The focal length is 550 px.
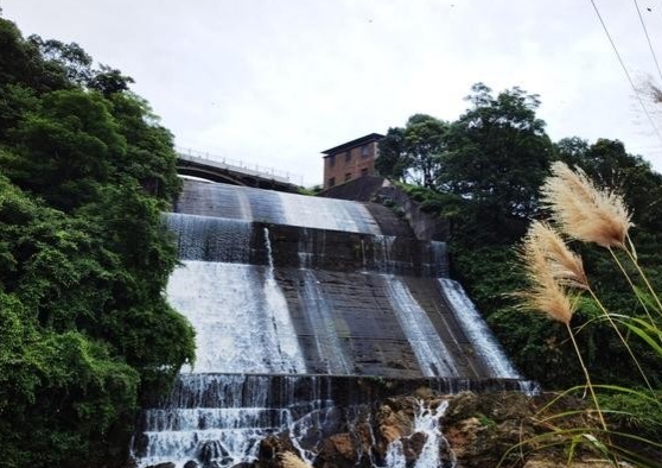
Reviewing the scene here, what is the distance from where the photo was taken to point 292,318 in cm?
1342

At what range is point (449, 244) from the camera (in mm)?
18451

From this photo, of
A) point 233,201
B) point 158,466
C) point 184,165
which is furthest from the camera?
point 184,165

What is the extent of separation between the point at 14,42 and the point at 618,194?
17.3 meters

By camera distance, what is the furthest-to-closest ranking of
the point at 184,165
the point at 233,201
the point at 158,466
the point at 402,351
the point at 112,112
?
the point at 184,165, the point at 233,201, the point at 112,112, the point at 402,351, the point at 158,466

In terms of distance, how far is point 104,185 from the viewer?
11612mm

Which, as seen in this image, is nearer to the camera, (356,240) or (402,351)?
(402,351)

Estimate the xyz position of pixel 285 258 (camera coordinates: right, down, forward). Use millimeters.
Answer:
(-1339, 716, 16219)

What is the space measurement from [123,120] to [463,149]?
10427 mm

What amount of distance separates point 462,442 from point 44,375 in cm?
678

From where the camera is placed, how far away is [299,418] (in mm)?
10023

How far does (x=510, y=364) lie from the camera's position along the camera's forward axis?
546 inches

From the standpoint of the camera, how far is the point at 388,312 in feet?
48.4

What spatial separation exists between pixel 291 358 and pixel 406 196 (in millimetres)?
11802

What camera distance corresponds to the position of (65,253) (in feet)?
27.4

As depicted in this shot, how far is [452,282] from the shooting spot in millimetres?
17586

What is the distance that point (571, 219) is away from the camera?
1811 millimetres

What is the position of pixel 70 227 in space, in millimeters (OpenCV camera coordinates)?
(-4159, -103, 8856)

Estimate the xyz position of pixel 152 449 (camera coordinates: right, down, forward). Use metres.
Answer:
(-2.88, 3.47, 8.87)

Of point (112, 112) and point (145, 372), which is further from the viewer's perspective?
point (112, 112)

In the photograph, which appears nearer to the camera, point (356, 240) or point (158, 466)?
point (158, 466)

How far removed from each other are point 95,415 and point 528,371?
10175mm

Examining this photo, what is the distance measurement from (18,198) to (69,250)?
1044mm
